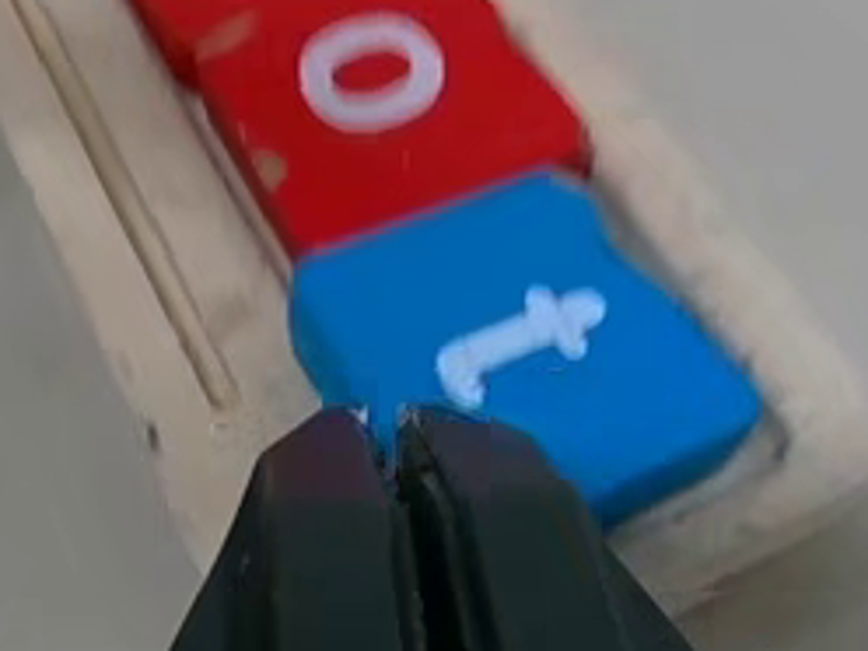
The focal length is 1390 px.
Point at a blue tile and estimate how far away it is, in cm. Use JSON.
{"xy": [495, 309], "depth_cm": 11.6}
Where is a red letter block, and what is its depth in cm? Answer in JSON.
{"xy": [372, 103], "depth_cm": 14.2}
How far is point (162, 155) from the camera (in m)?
0.148
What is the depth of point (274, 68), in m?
0.145
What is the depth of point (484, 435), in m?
0.088
